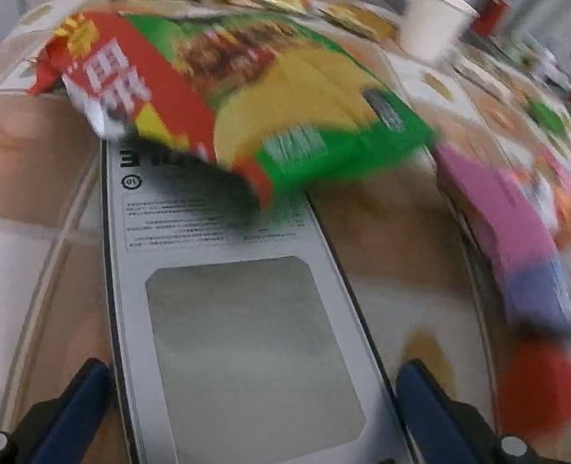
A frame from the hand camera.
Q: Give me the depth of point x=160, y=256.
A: approx. 11.4 cm
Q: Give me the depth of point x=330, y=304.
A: approx. 12.3 cm
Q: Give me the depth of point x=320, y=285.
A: approx. 12.7 cm
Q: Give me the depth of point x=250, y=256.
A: approx. 12.6 cm
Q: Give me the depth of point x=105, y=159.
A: approx. 13.7 cm
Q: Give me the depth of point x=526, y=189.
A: approx. 23.6 cm
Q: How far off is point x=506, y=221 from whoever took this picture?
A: approx. 16.7 cm
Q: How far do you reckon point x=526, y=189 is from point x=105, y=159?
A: approx. 26.2 cm
